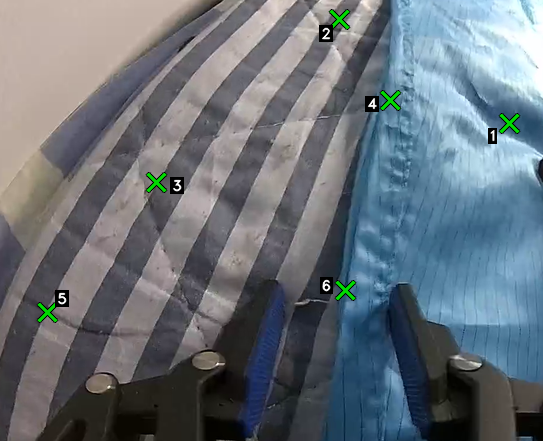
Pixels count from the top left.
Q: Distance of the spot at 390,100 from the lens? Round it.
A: about 16 cm
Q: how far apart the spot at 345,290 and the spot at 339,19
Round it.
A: about 16 cm
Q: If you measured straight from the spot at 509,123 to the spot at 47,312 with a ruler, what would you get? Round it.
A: about 25 cm
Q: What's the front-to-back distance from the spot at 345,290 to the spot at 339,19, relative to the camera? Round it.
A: about 7 cm
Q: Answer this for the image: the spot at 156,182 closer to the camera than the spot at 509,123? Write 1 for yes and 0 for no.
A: 1
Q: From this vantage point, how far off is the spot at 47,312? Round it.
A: about 10 cm
